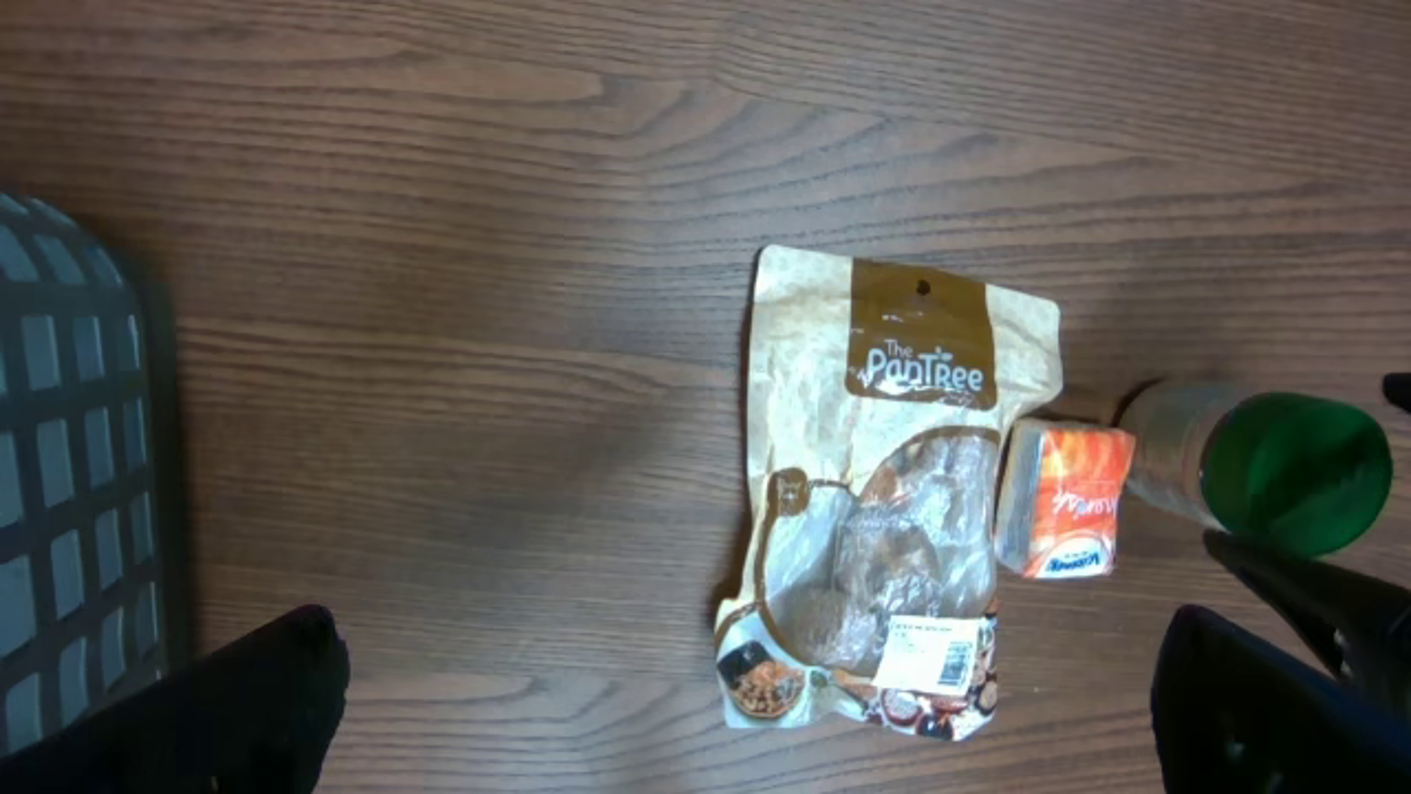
A grasp on the orange packet requires a jaw opening of about 5 centimetres.
The vector from the white barcode label at (929, 653) to the orange packet at (1070, 459) has a length of 11 centimetres.
